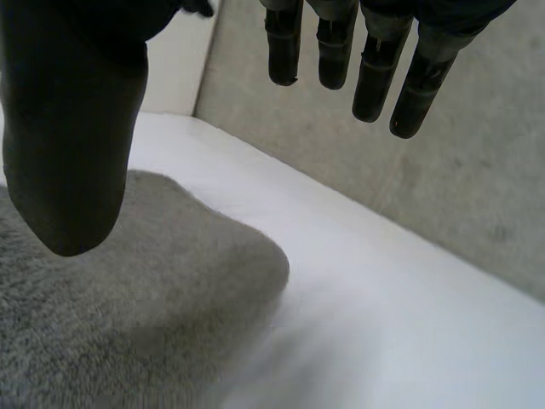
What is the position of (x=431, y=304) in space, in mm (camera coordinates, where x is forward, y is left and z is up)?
(410, -199, -126)

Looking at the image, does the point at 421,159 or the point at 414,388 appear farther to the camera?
the point at 421,159

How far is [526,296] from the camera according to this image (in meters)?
0.539

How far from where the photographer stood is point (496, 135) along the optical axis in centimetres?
54.5

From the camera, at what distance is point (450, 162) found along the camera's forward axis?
59.0cm

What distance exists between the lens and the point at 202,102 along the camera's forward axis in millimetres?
939

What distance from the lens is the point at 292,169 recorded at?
2.512ft

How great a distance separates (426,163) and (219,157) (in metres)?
0.389

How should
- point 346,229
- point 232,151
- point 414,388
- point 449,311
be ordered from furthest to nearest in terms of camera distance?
1. point 232,151
2. point 346,229
3. point 449,311
4. point 414,388

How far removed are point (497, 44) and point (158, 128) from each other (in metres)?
0.633

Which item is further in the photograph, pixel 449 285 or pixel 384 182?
pixel 384 182

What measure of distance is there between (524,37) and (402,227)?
1.178ft

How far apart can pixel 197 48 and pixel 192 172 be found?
479 mm

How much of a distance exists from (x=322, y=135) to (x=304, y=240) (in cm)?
35.3

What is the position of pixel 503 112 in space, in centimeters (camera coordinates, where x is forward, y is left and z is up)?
(53.6, -37.8, 14.5)

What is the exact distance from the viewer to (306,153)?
76.2 cm

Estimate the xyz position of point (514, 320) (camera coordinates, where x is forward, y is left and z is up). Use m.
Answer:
(0.444, -0.328, -0.159)

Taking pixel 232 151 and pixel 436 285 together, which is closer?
pixel 436 285

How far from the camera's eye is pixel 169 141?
0.638 m

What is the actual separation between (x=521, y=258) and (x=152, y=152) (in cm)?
62.9

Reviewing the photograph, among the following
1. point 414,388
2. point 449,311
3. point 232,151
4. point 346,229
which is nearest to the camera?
point 414,388

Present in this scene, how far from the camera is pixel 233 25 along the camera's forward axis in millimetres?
844

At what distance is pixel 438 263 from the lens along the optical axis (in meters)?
0.540
